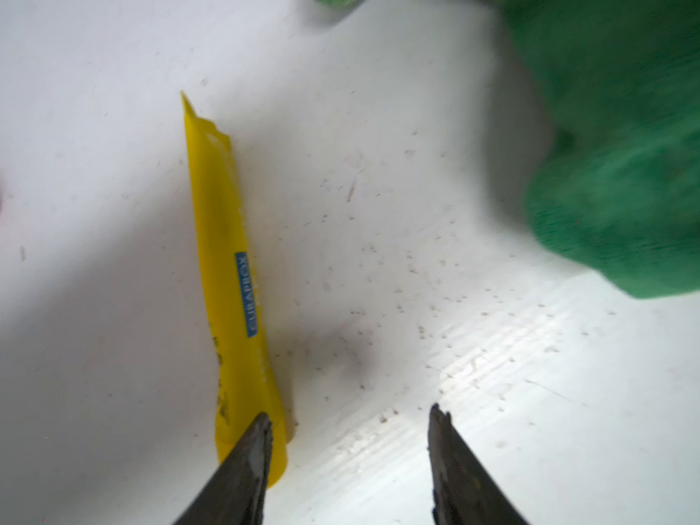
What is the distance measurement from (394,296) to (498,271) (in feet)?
0.15

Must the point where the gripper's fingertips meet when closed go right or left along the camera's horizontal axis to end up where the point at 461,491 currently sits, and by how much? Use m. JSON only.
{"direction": "right", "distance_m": 0.027}

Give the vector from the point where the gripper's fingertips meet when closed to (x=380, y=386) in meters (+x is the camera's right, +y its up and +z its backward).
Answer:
(0.015, -0.004, -0.040)

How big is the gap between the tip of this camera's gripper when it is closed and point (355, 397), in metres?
0.04

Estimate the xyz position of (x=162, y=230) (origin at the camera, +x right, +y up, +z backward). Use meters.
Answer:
(-0.096, 0.015, -0.149)

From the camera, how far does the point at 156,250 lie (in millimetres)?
149

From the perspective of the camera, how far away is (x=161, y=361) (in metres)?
0.15

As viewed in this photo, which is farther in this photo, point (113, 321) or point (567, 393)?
point (113, 321)

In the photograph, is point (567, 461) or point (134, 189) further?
point (134, 189)

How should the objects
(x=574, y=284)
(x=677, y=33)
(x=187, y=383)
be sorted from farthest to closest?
(x=187, y=383), (x=574, y=284), (x=677, y=33)

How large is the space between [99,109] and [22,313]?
0.11 metres

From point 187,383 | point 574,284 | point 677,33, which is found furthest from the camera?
point 187,383

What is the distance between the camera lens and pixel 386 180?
0.13 metres

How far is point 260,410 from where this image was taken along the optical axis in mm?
121

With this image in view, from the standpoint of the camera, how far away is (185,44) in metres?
0.15

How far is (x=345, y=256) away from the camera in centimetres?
13.7

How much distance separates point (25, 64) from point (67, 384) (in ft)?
0.55

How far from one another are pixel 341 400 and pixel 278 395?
0.03 m

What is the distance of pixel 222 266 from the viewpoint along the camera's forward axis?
0.384ft

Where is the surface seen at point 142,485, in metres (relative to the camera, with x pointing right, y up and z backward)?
(-0.106, -0.107, -0.150)

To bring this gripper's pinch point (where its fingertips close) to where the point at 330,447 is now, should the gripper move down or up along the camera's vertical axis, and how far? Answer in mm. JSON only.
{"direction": "down", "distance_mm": 32}

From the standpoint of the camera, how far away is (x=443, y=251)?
131 millimetres

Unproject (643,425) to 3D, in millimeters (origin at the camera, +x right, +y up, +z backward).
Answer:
(121, -62, -123)

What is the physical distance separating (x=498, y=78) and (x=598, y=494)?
170 mm

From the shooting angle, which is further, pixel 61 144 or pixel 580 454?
pixel 61 144

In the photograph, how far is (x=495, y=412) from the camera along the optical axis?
12.9 cm

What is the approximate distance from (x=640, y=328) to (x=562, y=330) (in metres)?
0.03
